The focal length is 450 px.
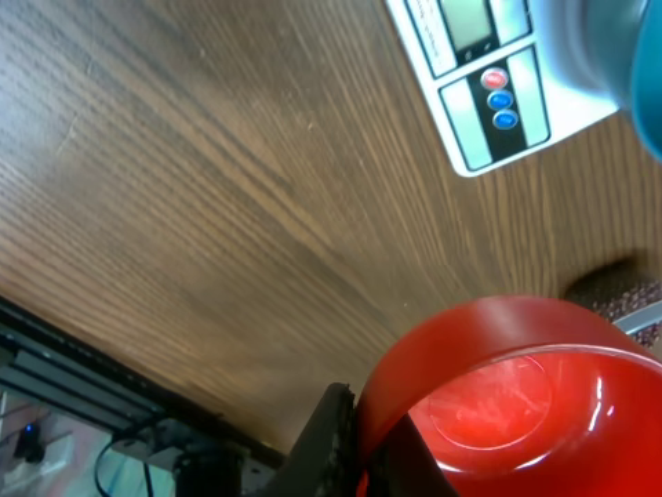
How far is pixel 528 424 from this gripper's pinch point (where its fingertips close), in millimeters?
40

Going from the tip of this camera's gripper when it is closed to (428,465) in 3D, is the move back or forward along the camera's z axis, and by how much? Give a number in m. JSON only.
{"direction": "back", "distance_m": 0.034}

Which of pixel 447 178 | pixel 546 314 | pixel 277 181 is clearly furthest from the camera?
pixel 447 178

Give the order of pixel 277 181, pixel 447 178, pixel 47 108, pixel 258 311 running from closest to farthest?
pixel 47 108, pixel 277 181, pixel 447 178, pixel 258 311

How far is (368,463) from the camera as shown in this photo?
73 mm

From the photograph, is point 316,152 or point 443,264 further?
point 443,264

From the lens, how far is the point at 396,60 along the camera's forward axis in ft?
0.809

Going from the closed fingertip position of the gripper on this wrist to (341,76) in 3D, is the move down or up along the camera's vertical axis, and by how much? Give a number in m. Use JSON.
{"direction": "up", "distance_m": 0.129}

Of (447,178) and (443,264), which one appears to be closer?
(447,178)

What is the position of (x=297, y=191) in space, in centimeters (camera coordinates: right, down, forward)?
(-2.1, -3.7, 29.5)

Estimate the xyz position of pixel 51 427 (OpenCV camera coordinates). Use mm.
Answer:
(-855, 550, 1442)

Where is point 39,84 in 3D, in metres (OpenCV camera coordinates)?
(-0.141, -0.080, 0.229)

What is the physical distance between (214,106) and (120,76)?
0.046 metres

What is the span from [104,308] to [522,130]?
12.28 inches

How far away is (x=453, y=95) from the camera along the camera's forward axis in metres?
0.249

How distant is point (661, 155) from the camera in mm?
187

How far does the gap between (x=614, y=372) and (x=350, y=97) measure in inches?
8.17

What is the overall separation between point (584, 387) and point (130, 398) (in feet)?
1.242

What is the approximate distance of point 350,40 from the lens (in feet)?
0.775

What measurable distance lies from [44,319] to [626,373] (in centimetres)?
36.1

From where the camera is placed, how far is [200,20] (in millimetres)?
220

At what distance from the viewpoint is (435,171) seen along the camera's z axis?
0.303m

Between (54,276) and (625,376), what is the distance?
1.079ft

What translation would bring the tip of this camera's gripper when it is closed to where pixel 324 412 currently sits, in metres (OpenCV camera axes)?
(-0.008, -0.005, -0.015)

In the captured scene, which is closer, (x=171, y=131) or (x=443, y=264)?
(x=171, y=131)

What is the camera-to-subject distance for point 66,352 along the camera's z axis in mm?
339

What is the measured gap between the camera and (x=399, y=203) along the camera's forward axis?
12.47 inches
